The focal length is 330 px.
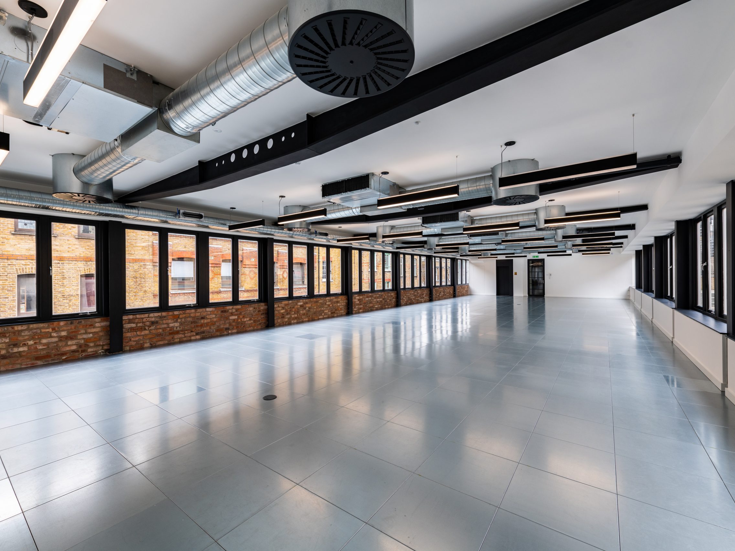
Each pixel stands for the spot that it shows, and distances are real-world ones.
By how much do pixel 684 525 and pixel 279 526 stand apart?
2.46 metres

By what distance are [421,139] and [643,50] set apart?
2108 mm

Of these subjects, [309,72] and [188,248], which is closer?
[309,72]

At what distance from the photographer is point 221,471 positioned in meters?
2.59

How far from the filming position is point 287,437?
10.3 feet

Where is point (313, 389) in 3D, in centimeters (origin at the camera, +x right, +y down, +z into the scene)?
(-75, 156, 448)

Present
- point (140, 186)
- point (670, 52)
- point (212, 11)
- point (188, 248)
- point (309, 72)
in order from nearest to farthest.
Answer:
point (309, 72), point (212, 11), point (670, 52), point (140, 186), point (188, 248)

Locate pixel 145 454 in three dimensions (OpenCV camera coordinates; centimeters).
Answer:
(-197, 158, 287)

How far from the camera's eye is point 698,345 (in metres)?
5.41

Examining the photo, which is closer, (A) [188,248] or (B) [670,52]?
(B) [670,52]

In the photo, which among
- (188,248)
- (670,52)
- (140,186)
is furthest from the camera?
(188,248)

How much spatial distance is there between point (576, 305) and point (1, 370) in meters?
19.3

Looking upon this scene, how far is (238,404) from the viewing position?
3970 mm

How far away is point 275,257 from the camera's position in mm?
10653

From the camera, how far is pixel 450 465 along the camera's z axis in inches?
104

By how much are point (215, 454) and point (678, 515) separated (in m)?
3.38

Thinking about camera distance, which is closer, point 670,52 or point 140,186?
point 670,52

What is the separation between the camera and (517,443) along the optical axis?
2.98m

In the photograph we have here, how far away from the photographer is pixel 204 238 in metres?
8.61

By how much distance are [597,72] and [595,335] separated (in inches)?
292

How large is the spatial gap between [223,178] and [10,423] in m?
3.61

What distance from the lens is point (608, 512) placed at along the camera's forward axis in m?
2.12

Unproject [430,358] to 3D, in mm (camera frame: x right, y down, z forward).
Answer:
(1153, 1532, 6037)
